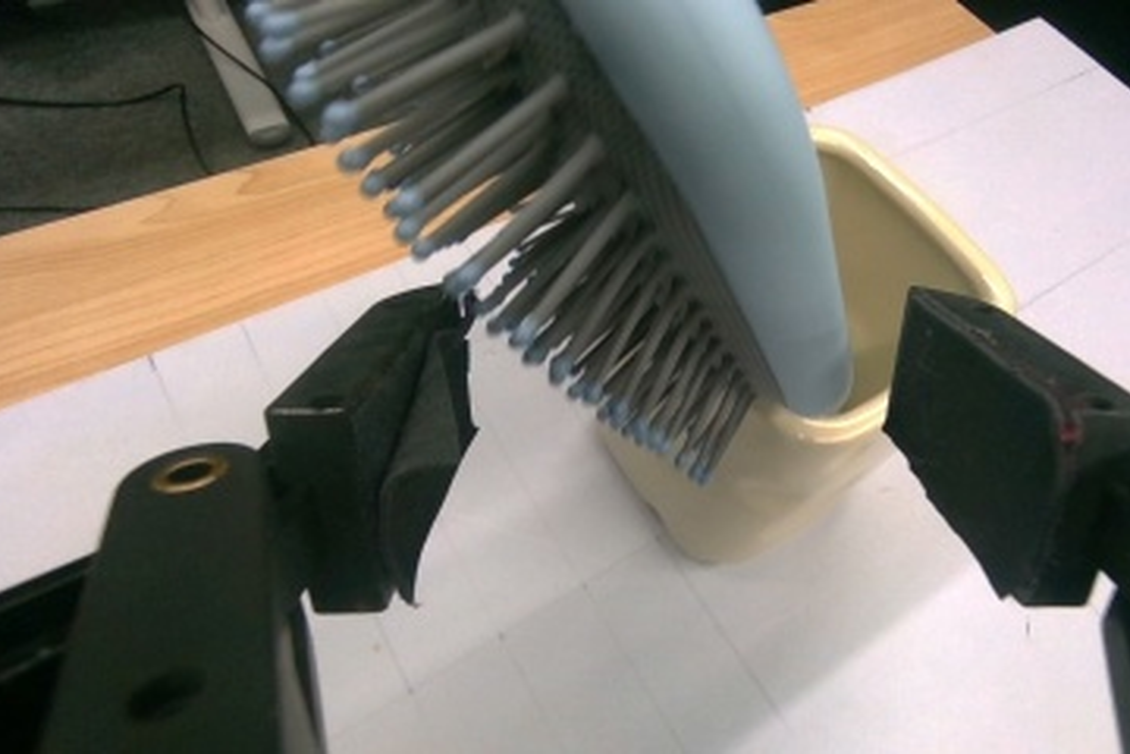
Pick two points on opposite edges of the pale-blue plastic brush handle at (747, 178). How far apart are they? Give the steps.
Actual size ≈ 1.3 cm
Opposite edges: (695, 208), (812, 142)
Size in the image = √((812 − 695)² + (208 − 142)²) = 134 px
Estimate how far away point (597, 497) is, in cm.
24.1
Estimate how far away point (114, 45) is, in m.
1.250
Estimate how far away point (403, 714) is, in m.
0.200
